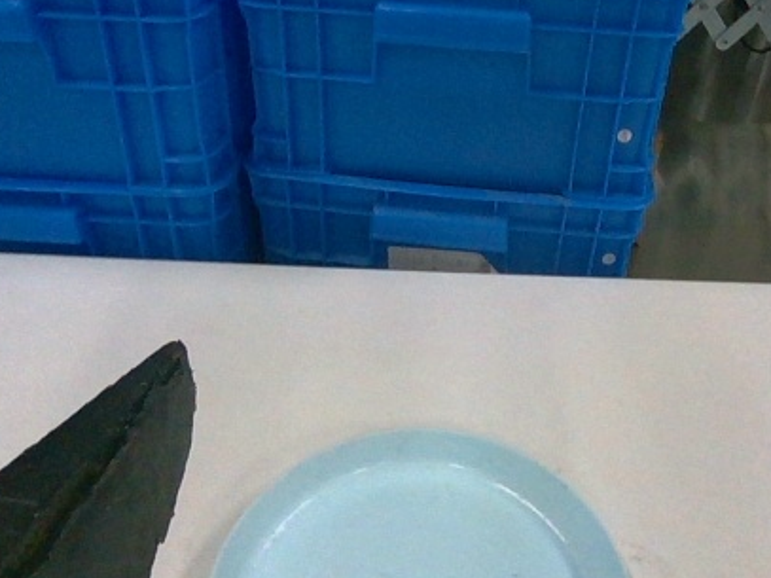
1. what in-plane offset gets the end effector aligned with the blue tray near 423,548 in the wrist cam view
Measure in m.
0.018 metres left / 0.257 metres down
